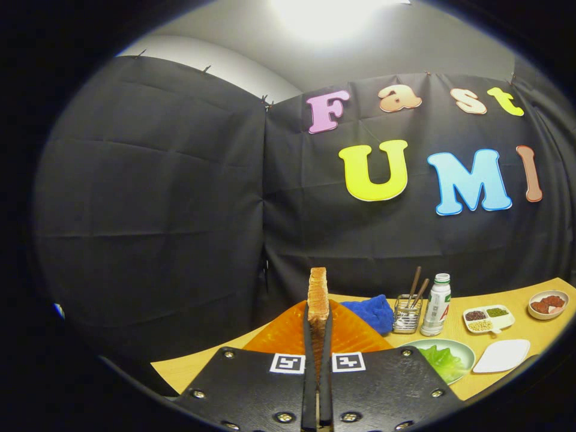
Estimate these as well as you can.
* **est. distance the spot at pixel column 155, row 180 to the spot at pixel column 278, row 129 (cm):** 79.6
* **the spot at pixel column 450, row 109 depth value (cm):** 53.8
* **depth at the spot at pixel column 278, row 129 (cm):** 111.0
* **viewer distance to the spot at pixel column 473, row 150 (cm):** 49.0
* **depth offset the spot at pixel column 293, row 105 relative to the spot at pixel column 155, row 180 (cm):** 43.5
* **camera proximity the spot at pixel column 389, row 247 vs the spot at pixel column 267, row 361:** spot at pixel column 267, row 361
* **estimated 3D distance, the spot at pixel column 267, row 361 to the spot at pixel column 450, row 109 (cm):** 110.8
